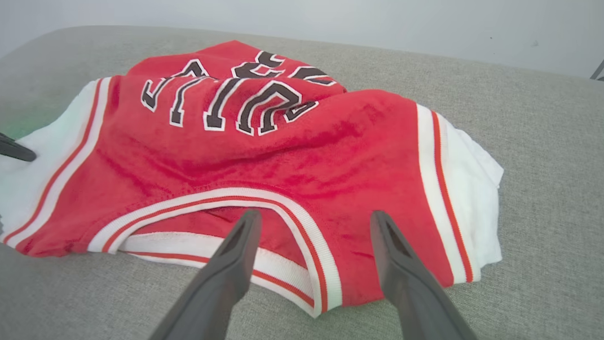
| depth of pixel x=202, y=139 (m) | 0.187 |
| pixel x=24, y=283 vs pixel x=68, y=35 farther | pixel x=68, y=35 |
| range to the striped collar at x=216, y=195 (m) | 0.194 |
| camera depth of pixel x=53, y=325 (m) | 0.181 |
